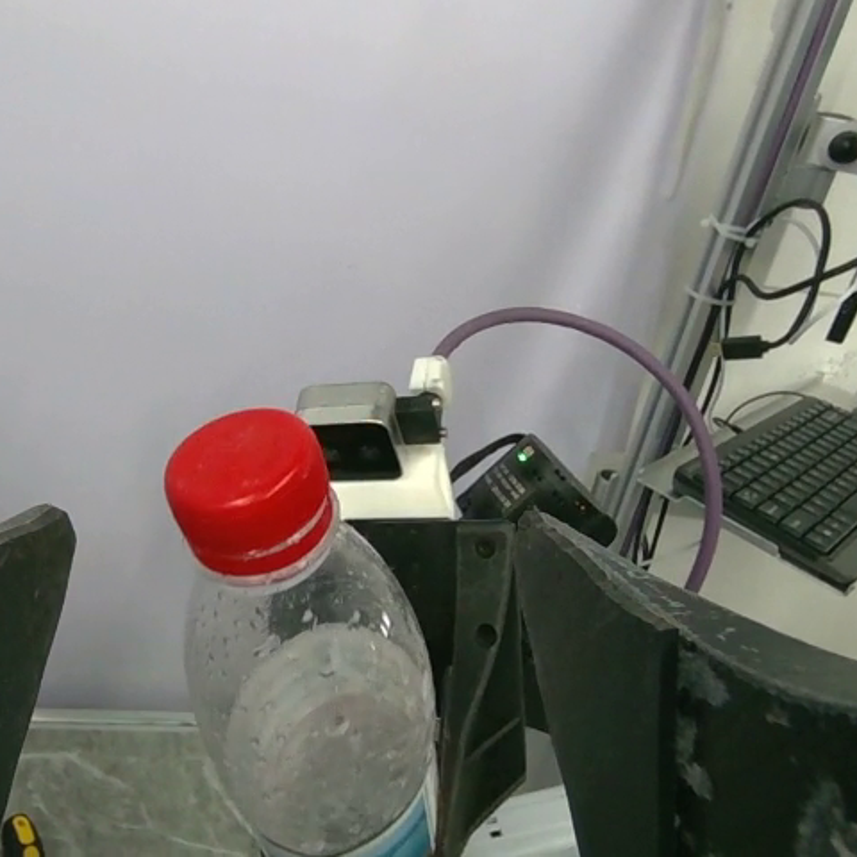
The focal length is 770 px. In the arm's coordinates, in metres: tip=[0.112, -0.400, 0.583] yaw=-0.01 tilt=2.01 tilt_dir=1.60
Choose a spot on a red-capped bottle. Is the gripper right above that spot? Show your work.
Red-capped bottle: pixel (309, 677)
Where the gripper would land: (289, 523)
Gap right in the image: about 0.007 m
Gap up in the image: about -0.003 m
Image right, in the arm's axes = (cos(yaw), sin(yaw)) = (cos(-0.01), sin(-0.01)) = (1.000, -0.010)
Image up, in the arm's axes = (-sin(yaw), cos(yaw)) = (0.010, 1.000)
Move = gap right * image right + gap up * image up = 0.007 * (1.000, -0.010) + (-0.003) * (0.010, 1.000) = (0.007, -0.003) m
New position = tip + move = (0.112, -0.400) + (0.007, -0.003) = (0.119, -0.403) m
Distance to move = sqrt(0.007^2 + (-0.003)^2) = 0.008 m
Lined up (within 0.02 m)? 0.008 < 0.02, so yes
